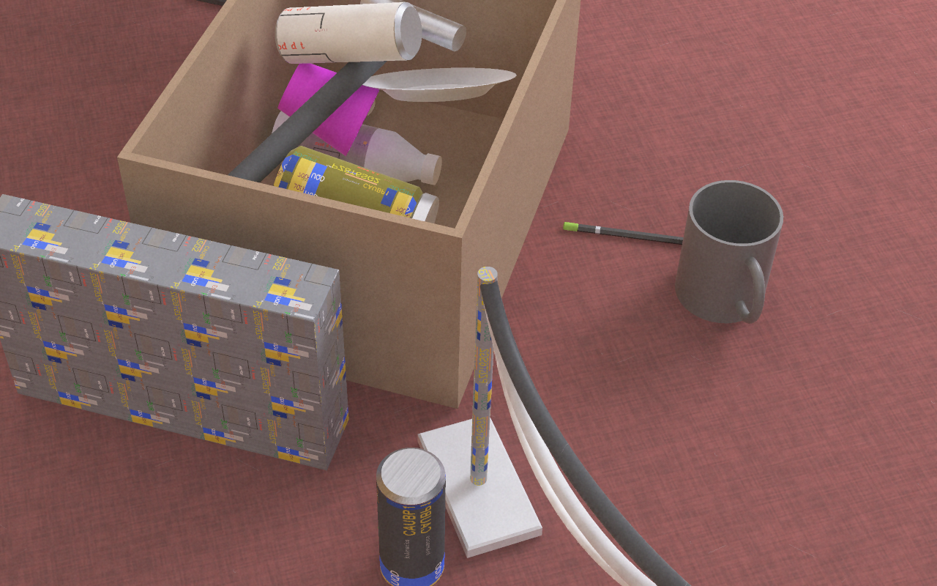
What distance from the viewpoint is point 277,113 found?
154.7cm

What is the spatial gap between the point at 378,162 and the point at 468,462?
0.357m

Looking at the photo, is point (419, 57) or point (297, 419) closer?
point (297, 419)

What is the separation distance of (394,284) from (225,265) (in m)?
0.145

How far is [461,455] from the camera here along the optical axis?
4.177 ft

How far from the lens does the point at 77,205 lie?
1.492 meters

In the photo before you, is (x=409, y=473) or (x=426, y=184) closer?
(x=409, y=473)

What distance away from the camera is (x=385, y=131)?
1489mm

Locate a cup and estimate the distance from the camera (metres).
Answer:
[342,119], 1.410 metres

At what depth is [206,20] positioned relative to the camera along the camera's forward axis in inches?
66.95

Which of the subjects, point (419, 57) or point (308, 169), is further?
point (419, 57)

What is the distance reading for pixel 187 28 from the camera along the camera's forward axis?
5.544 feet

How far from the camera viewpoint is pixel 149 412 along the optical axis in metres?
1.289

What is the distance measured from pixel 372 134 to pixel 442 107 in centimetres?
14.4

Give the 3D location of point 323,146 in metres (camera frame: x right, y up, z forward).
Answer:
(-0.146, 0.148, 1.483)

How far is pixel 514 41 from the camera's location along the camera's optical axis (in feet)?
4.955

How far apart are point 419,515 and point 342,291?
23.4 cm

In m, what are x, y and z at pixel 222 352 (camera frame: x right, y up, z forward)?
(-0.200, -0.049, 1.194)

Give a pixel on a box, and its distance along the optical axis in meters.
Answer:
(173,331), 1.192 meters
